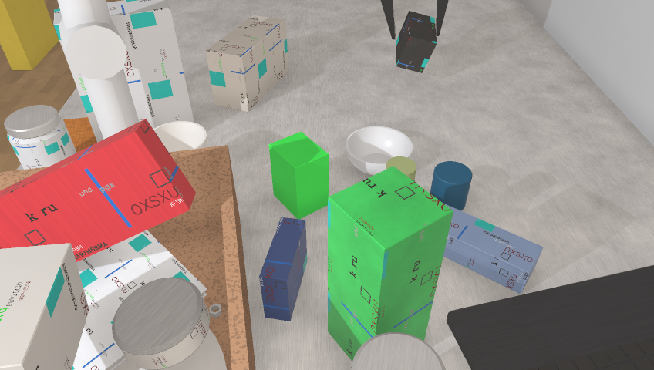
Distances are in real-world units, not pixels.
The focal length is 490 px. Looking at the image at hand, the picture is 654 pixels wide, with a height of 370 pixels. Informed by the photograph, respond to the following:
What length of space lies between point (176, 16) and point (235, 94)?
49.0 centimetres

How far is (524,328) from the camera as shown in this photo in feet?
1.694

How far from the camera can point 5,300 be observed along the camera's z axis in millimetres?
356

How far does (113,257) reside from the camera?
535mm

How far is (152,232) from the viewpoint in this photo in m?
0.632

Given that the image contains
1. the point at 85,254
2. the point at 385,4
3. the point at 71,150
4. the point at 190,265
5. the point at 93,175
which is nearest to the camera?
the point at 93,175

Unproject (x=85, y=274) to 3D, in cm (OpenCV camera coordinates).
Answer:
(-25.4, 9.5, 51.6)

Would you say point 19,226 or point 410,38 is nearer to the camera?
point 19,226

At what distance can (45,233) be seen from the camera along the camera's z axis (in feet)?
1.563

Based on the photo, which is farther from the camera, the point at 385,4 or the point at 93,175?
the point at 385,4

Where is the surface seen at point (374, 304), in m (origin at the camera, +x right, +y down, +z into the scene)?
(0.039, 0.099, 0.405)

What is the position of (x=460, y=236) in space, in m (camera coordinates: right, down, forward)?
(0.158, 0.061, 0.582)

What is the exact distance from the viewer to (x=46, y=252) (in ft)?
1.326

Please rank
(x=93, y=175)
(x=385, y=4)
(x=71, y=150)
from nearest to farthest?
1. (x=93, y=175)
2. (x=71, y=150)
3. (x=385, y=4)

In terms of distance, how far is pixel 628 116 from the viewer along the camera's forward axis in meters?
0.848

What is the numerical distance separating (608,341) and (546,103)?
0.506 meters

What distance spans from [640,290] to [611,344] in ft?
0.309

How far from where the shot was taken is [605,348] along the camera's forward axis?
0.499 meters

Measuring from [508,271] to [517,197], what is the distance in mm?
170

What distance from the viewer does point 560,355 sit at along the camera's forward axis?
0.492m

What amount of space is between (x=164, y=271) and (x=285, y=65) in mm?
553

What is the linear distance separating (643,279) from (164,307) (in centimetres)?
53.0

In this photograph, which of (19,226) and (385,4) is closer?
(19,226)
